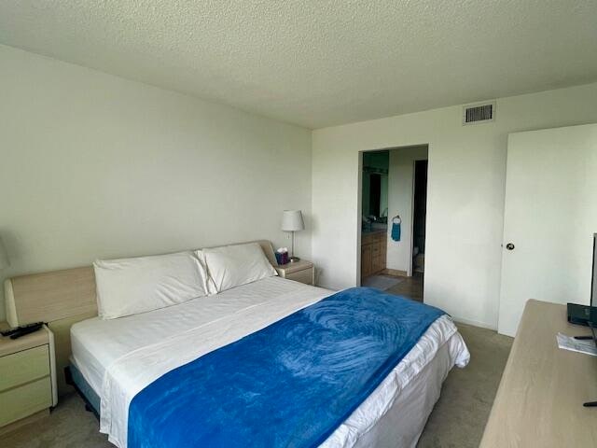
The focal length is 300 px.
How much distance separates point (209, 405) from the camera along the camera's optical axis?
1.22 meters

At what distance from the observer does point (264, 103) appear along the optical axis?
3238 mm

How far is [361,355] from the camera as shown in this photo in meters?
1.57

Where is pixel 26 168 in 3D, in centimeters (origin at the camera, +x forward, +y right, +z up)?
(212, -194, 40)

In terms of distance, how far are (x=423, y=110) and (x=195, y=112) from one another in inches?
102

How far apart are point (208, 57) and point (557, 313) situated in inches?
109

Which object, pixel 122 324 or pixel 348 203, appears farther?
pixel 348 203

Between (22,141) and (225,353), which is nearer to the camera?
(225,353)

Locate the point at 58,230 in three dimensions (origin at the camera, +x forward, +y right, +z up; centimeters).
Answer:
(228, -184, -5)

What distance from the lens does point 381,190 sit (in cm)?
626

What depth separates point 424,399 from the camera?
5.75ft

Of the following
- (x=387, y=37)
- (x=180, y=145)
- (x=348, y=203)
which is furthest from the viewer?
(x=348, y=203)

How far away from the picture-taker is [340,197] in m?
4.38

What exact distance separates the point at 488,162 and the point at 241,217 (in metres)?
2.82

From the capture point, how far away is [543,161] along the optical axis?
2.80m

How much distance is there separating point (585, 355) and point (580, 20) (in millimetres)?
1839

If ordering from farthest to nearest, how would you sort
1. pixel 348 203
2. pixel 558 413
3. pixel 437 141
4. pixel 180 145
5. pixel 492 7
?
1. pixel 348 203
2. pixel 437 141
3. pixel 180 145
4. pixel 492 7
5. pixel 558 413

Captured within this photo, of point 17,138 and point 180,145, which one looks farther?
point 180,145

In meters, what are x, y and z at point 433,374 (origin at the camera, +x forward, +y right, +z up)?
(1.85, 0.84, -0.94)

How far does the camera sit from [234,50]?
6.79ft

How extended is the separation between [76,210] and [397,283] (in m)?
4.47

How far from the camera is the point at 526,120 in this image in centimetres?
298

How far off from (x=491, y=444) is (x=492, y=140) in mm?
3168
